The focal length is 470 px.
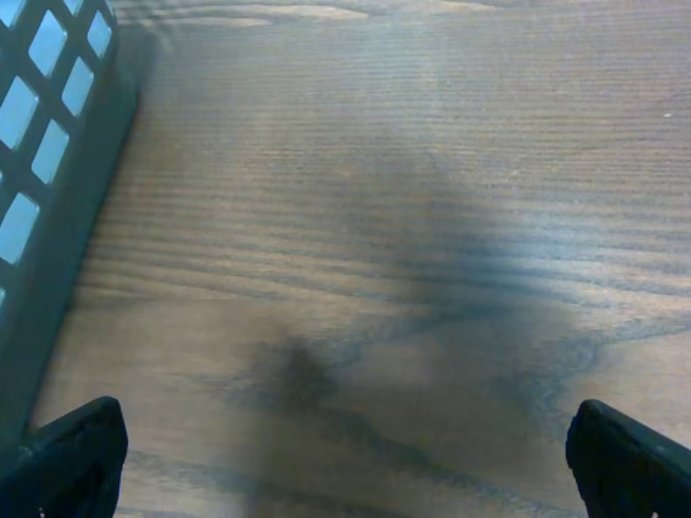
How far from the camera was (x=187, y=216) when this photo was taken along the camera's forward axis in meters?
0.222

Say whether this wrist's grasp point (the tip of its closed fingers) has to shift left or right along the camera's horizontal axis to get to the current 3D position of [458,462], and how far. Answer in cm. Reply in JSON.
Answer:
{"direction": "right", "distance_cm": 4.1}

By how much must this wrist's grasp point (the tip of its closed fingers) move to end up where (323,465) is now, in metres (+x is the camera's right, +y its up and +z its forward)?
(-0.007, -0.041, 0.073)

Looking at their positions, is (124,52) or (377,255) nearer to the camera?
(377,255)

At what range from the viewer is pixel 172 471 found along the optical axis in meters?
0.173

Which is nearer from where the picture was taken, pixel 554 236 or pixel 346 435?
pixel 346 435

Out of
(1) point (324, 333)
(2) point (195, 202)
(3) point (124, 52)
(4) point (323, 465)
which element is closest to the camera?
(4) point (323, 465)

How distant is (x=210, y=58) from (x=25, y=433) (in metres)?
0.211

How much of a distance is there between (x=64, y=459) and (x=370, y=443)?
0.111 meters

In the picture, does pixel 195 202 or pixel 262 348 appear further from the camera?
pixel 195 202

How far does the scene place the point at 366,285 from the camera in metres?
0.196

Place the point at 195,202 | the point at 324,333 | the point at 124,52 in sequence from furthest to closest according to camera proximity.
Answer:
1. the point at 124,52
2. the point at 195,202
3. the point at 324,333

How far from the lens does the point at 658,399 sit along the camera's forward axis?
164 millimetres

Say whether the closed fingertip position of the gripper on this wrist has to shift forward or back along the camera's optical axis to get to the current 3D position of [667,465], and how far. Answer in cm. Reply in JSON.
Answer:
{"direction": "back", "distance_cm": 2.9}

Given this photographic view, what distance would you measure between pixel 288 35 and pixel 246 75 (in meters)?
0.037

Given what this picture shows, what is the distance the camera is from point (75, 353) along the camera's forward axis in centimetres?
19.8

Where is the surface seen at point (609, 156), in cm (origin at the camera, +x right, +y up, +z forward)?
(11.8, 4.6, 20.8)

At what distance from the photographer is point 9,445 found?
17.6 cm

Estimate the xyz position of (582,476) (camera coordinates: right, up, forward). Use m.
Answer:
(0.046, -0.042, 0.090)

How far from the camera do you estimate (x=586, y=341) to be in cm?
17.5

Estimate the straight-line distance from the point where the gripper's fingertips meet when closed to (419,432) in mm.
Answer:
84

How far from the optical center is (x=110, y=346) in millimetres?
198

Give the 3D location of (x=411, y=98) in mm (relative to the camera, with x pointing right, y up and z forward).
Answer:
(33, 81, 237)

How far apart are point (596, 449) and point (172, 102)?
0.832 feet

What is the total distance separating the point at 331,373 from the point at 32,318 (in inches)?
4.79

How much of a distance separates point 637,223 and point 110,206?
0.790 ft

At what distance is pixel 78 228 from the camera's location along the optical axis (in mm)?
210
